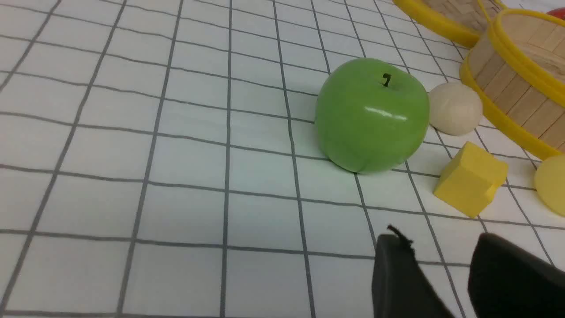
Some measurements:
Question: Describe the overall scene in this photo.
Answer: A white surface with a grid of dark lines holds a green apple-like object, a yellow block and a small pale rounded item. Tan objects with yellow edges sit at the upper right, and dark gripper fingers reach in from the lower right.

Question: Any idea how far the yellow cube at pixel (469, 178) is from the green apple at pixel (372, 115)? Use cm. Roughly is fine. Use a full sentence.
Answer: The segment joining the yellow cube at pixel (469, 178) and the green apple at pixel (372, 115) has a length of 9 cm.

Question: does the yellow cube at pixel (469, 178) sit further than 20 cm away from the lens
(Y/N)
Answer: Y.

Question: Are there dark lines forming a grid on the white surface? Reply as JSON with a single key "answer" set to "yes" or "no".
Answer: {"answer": "yes"}

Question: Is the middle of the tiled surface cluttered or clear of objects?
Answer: The middle of the tiled surface is clear.

